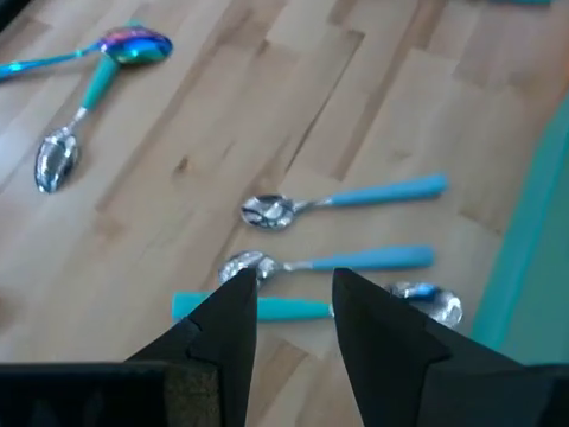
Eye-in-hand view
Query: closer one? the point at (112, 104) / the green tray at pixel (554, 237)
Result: The green tray at pixel (554, 237)
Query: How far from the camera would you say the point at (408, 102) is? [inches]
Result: 13.2 inches
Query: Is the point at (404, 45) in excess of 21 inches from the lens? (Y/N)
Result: N
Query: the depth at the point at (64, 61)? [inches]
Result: 14.7 inches
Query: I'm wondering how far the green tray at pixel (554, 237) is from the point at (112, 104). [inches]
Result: 15.0 inches
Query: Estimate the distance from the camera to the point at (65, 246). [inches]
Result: 11.8 inches
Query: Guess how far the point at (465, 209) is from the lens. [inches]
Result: 11.7 inches
